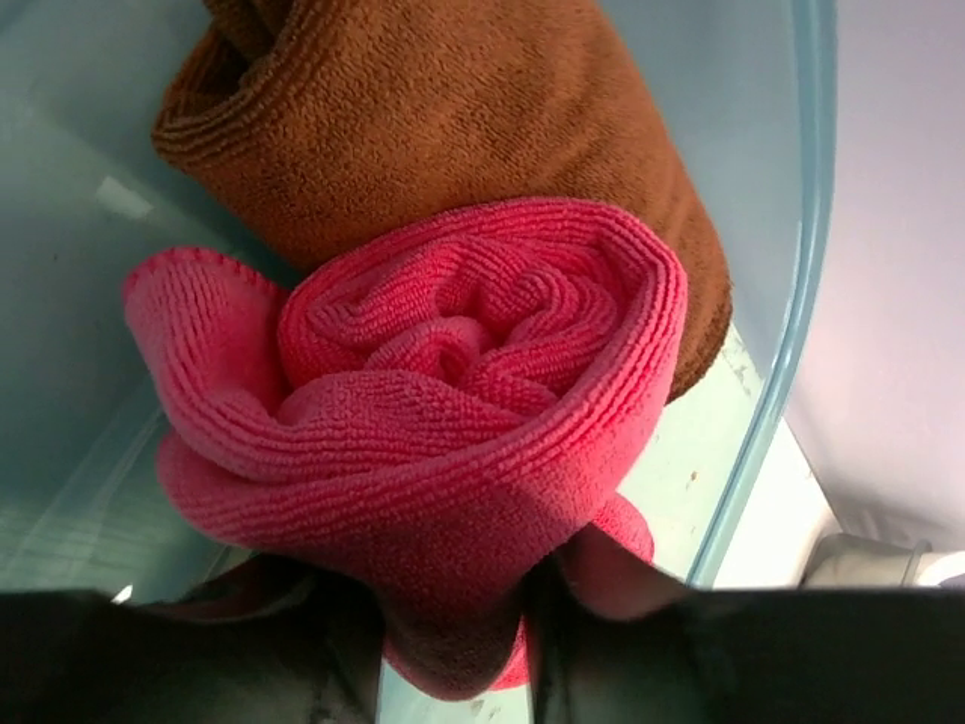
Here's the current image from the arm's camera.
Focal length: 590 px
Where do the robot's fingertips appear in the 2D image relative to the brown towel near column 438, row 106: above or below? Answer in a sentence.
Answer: In the 2D image, the robot's fingertips are below the brown towel near column 438, row 106.
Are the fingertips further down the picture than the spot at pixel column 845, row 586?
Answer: No.
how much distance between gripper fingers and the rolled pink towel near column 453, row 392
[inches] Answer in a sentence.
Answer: The rolled pink towel near column 453, row 392 is located 2.5 inches from the end effector's fingertips.
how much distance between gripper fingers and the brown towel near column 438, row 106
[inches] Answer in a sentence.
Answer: The brown towel near column 438, row 106 is located 3.3 inches from the end effector's fingertips.
